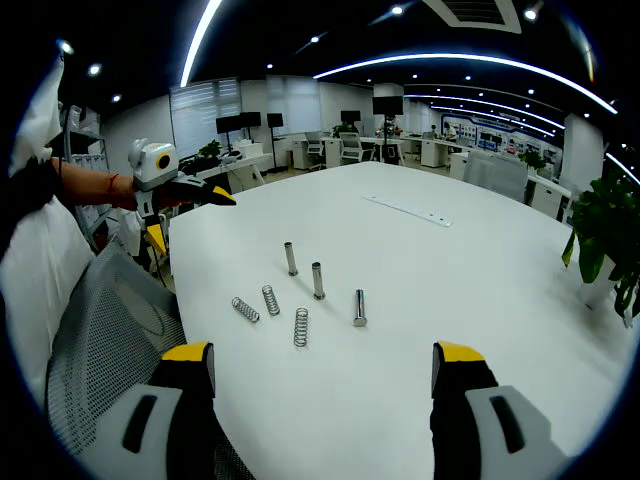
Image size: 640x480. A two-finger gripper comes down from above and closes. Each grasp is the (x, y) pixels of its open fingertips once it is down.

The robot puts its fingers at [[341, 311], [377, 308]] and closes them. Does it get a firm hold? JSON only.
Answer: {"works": true}

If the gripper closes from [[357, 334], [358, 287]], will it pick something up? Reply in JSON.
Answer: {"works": true}

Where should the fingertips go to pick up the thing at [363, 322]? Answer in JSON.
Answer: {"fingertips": [[347, 309], [370, 308]]}

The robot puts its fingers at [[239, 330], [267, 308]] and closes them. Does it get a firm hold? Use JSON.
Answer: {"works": false, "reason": "slips"}

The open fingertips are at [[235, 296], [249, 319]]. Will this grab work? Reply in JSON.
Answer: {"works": false, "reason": "finger_hits_object"}

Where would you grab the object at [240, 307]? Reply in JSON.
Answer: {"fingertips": [[226, 318], [256, 296]]}

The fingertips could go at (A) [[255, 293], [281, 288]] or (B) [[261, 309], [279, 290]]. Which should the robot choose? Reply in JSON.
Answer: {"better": "A", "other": "slips"}

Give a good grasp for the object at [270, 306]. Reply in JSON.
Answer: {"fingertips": [[258, 304], [283, 297]]}

